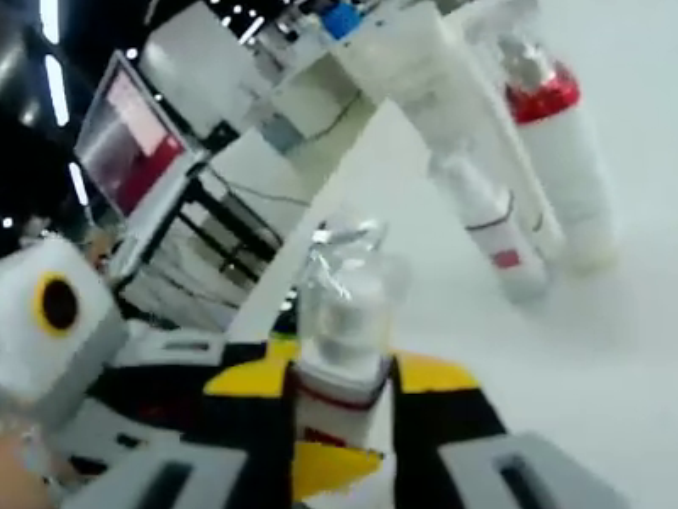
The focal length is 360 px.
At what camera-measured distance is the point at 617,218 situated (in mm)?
192

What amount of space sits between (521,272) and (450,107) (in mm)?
104

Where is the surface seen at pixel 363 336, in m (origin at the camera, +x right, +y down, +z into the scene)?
(0.007, 0.025, 0.104)

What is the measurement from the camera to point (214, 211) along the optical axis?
761 mm

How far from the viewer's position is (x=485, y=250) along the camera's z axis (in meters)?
0.190

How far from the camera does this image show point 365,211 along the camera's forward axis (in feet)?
1.480

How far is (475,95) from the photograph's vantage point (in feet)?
0.515

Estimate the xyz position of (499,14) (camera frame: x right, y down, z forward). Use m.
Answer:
(0.073, -0.105, 0.120)

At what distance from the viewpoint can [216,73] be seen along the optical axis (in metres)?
3.816

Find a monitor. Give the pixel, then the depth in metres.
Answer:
(131,145), 0.567 metres

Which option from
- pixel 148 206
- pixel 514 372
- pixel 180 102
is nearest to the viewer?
pixel 514 372

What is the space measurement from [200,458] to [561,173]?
0.597 ft

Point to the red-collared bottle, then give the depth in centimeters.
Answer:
(550,145), 14.0 centimeters

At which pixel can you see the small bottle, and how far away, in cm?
(492, 221), 17.0 cm

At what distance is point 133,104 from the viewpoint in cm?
50.7

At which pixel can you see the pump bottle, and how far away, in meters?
(343, 323), 0.103 meters

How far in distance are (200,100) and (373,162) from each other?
415.7 centimetres

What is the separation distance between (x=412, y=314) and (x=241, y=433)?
9.11 inches

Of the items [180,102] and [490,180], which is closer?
[490,180]

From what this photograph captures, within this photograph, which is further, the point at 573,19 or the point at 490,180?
the point at 573,19

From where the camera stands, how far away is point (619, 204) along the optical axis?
0.643 feet
